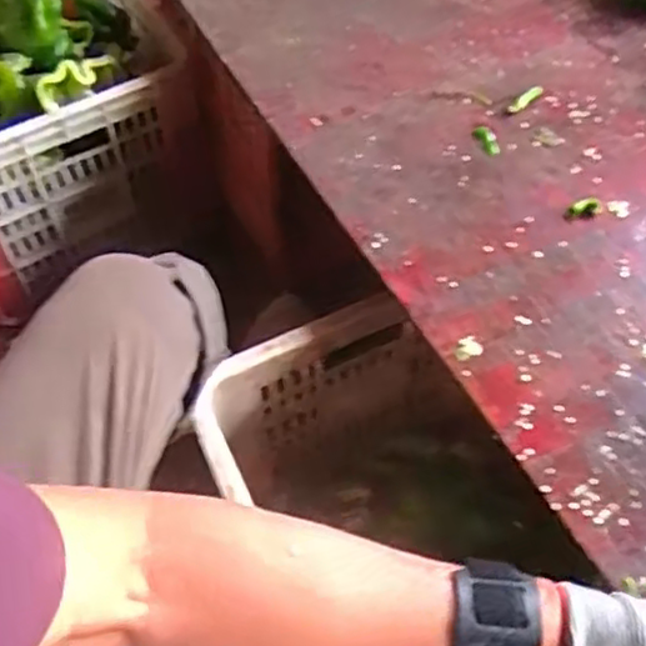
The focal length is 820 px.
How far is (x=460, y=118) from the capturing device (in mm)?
791

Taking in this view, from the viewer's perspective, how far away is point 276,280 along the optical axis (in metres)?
1.10

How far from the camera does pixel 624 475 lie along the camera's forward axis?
0.56 m

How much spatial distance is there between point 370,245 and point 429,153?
0.415 feet

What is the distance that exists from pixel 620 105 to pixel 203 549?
63.9cm

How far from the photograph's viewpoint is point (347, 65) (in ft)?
2.81

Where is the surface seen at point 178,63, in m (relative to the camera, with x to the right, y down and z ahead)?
(-0.174, -0.311, 0.971)

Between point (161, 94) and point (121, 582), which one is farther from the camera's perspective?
point (161, 94)

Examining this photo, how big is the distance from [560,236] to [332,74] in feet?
0.99

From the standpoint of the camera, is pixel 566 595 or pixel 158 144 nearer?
pixel 566 595

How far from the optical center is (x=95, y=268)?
0.57 meters

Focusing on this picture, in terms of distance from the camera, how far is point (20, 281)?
105.3cm

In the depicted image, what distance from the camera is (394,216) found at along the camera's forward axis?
712mm

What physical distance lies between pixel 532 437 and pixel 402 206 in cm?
24.4

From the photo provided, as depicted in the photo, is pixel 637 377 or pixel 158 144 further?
pixel 158 144

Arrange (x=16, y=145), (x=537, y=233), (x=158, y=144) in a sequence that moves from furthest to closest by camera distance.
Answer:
1. (x=158, y=144)
2. (x=16, y=145)
3. (x=537, y=233)

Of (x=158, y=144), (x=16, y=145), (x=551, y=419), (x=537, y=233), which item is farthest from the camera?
(x=158, y=144)

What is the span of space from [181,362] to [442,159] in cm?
31.3

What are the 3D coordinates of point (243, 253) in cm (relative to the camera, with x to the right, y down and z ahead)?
(-10.8, -9.4, 109.8)

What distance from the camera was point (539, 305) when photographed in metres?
0.65

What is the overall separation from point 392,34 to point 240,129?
0.687ft

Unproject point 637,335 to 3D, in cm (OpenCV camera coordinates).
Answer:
(24.2, 0.9, 63.0)

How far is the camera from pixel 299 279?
108.7cm
